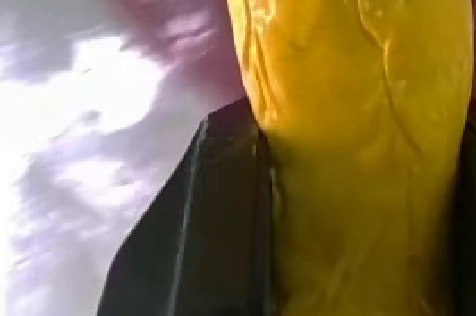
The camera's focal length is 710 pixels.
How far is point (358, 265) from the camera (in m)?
0.075
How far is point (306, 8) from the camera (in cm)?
6.9
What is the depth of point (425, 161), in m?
0.072
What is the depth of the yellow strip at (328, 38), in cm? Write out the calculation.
True size ~ 2.5 cm
Edges: (236, 57), (471, 11)
Apparent size = sqrt((471 - 236)**2 + (57 - 11)**2) = 239 px
Depth = focal length * true size / apparent size = 710 * 2.5 / 239 = 7.4 cm
